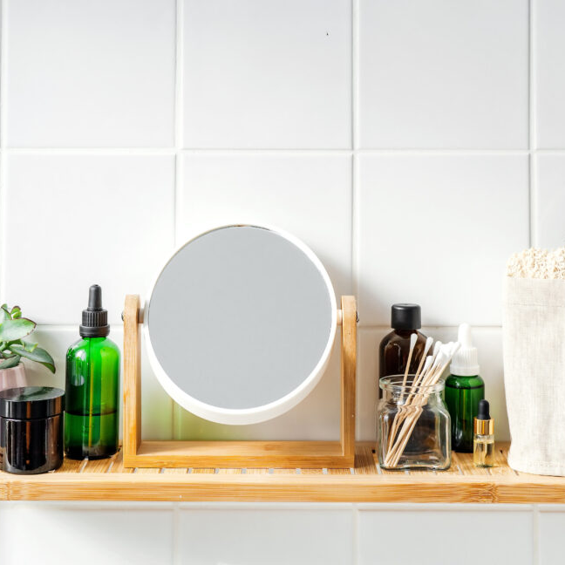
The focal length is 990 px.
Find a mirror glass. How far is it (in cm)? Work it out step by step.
Pixel: (240, 324)
Opposite edges: (197, 413), (286, 233)
Span in pixels = sqrt((286 - 197)^2 + (413 - 233)^2) = 201 px
Physical span: about 13.2 cm
Distance from the camera = focal length * physical span / span in pixels = 990 * 13.2 / 201 = 65.0 cm
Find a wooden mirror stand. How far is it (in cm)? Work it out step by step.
Pixel: (237, 448)
Opposite edges: (125, 416), (353, 418)
Span in pixels = sqrt((353 - 125)^2 + (418 - 416)^2) = 228 px
Physical span: about 14.8 cm
Distance from the camera = focal length * physical span / span in pixels = 990 * 14.8 / 228 = 64.3 cm
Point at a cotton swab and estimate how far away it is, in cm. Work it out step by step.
Pixel: (418, 399)
Opposite edges: (385, 466), (444, 343)
Span in pixels = sqrt((444 - 385)^2 + (466 - 343)^2) = 136 px
Physical span: about 8.6 cm
Distance from the camera = focal length * physical span / span in pixels = 990 * 8.6 / 136 = 62.6 cm
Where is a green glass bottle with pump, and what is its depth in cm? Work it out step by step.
Pixel: (91, 385)
Opposite edges: (90, 457), (95, 286)
Span in pixels = sqrt((95 - 90)^2 + (457 - 286)^2) = 171 px
Physical span: about 11.3 cm
Distance from the camera = focal length * physical span / span in pixels = 990 * 11.3 / 171 = 65.4 cm
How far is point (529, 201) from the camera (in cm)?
68.6
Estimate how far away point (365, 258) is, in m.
0.688
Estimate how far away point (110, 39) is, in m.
0.686
